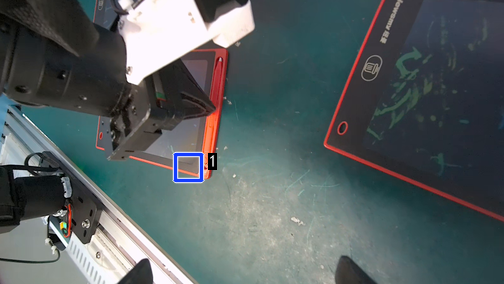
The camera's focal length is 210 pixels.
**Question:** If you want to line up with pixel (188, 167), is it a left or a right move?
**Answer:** Left.

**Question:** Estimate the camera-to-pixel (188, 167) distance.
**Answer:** 27.0cm.

